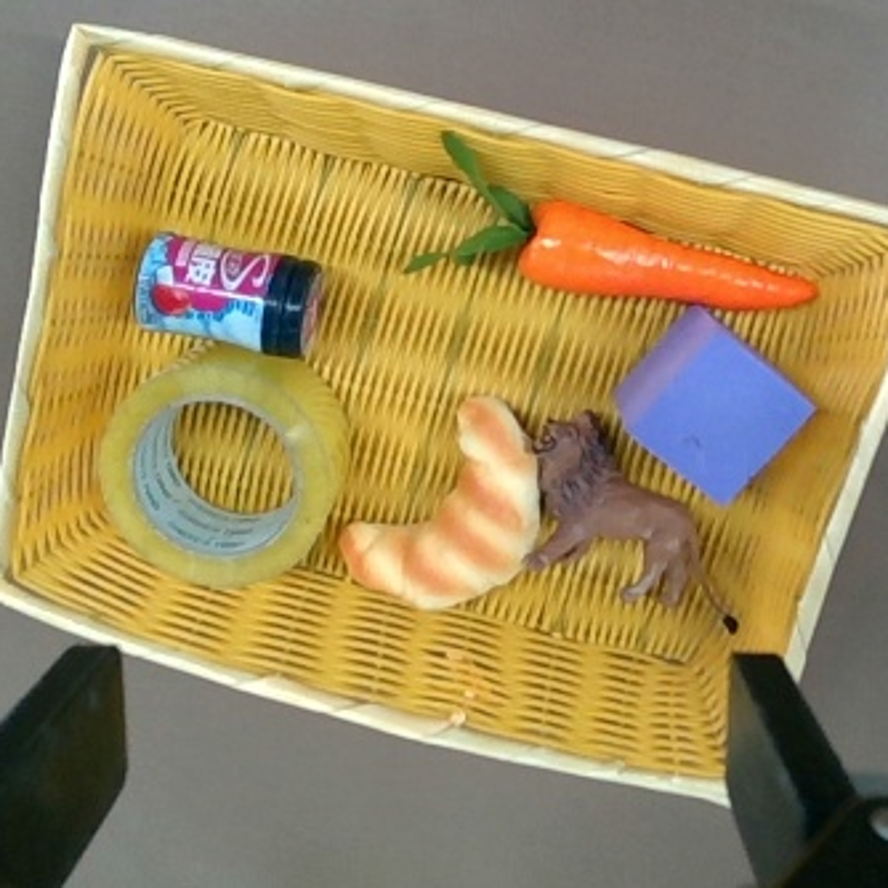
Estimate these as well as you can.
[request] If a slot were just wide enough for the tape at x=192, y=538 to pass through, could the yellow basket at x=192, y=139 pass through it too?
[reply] no
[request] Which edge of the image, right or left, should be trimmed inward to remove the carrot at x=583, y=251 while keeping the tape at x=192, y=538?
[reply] right
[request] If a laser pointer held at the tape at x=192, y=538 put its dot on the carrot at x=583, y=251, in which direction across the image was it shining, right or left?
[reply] right
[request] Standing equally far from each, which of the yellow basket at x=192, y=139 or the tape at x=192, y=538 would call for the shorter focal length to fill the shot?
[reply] the yellow basket
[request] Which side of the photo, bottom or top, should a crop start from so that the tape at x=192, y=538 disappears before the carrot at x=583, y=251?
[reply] bottom
